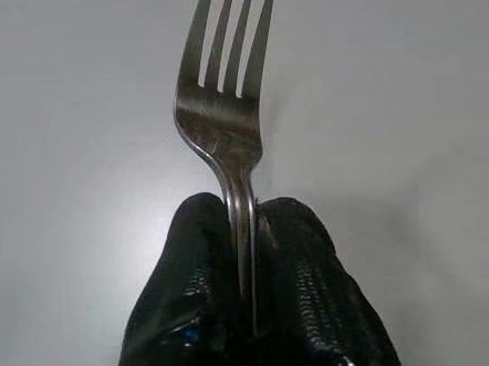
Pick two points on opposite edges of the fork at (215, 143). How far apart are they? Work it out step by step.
Actual size ≈ 2.0 cm
Endpoints: (185, 142), (262, 146)
Size in pixels = √((262 − 185)² + (146 − 142)²) = 77 px
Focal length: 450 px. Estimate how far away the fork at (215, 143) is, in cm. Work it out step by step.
Distance from the camera = focal length × actual size ÷ size in pixels = 450 × 2.0 ÷ 77 = 11.7 cm
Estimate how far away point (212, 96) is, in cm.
12.2
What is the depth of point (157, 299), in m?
0.067
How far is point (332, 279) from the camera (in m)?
0.068
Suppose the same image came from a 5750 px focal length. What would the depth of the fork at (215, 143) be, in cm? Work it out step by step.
Distance from the camera = focal length × actual size ÷ size in pixels = 5750 × 2.0 ÷ 77 = 149.4 cm
